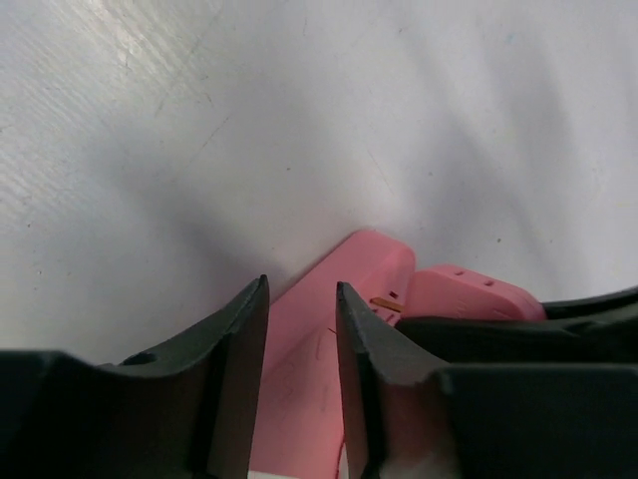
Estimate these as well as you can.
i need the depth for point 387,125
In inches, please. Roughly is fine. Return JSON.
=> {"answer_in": 8}
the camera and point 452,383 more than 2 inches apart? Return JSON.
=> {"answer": false}
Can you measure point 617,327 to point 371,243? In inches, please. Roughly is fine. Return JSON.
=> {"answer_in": 4}
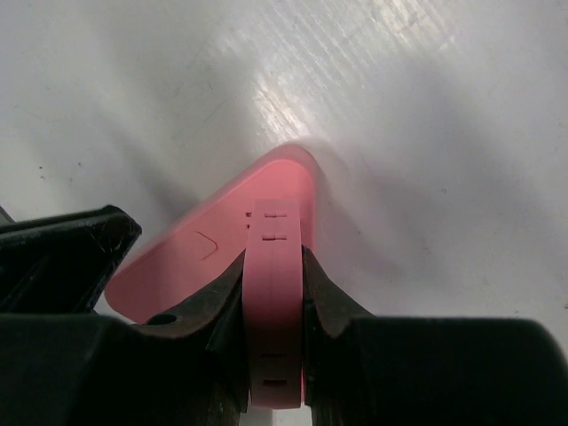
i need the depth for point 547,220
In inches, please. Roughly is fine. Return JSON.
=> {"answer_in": 6}
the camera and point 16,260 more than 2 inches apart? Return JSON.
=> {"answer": true}
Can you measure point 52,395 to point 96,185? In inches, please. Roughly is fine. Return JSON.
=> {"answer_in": 9}
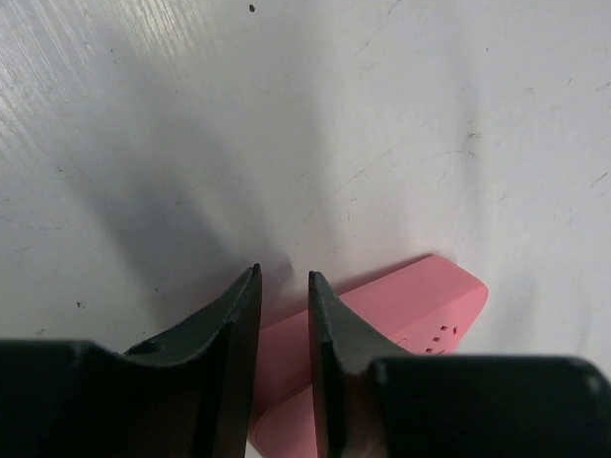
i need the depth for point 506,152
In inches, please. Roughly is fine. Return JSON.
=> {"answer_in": 8}
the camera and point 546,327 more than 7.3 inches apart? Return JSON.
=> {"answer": true}
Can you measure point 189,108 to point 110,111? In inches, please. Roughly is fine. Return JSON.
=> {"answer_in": 1}
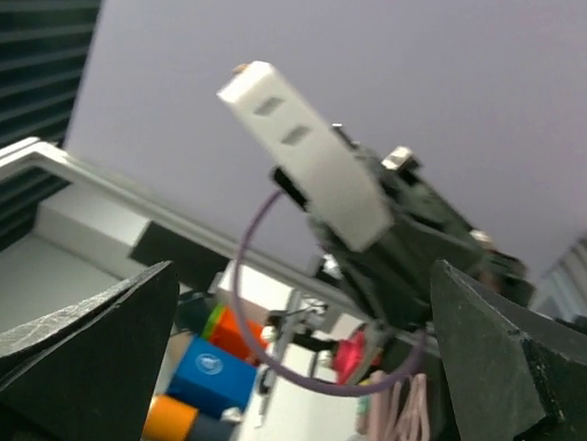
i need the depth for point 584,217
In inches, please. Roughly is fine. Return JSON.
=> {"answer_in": 28}
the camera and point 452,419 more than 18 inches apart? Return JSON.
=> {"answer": true}
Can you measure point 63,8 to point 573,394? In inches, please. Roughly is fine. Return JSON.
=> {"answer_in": 125}
